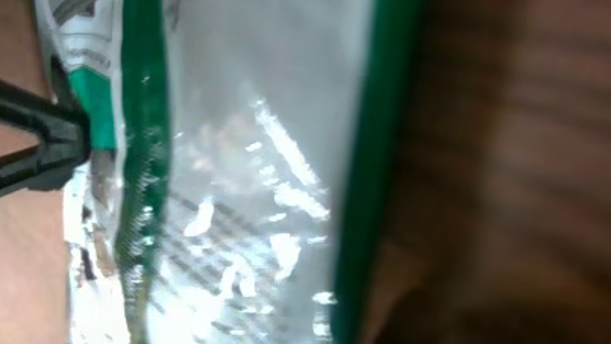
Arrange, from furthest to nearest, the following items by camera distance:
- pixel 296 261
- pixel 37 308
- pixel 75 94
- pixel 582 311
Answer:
pixel 37 308
pixel 75 94
pixel 296 261
pixel 582 311

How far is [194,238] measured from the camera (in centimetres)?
11.2

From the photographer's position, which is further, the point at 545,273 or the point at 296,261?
the point at 296,261

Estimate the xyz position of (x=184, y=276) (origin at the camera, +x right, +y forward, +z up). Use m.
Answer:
(-0.030, 0.118, -0.026)

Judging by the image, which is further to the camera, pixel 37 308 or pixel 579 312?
pixel 37 308

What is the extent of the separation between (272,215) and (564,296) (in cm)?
4.9

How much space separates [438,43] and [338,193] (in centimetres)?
2.9

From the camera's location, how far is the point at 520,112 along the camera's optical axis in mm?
72

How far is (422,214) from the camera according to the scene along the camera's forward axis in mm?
85

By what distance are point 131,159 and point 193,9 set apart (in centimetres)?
4.6

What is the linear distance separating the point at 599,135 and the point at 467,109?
0.017m

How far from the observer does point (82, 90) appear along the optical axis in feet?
0.468

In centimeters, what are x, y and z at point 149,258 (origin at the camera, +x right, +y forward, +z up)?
(-4.2, 12.6, -2.3)

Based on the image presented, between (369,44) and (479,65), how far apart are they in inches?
0.62

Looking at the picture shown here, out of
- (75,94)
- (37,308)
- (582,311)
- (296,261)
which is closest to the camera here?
(582,311)

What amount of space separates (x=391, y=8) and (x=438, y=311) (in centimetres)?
5.0

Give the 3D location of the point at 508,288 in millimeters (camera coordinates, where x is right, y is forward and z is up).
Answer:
(30, 78, -18)

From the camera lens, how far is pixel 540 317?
0.250 feet

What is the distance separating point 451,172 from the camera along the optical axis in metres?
0.080

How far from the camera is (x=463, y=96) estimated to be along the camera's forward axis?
7.7cm

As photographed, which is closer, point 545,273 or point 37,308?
point 545,273

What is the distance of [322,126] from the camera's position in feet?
0.282

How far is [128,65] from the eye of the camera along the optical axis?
11.6 centimetres
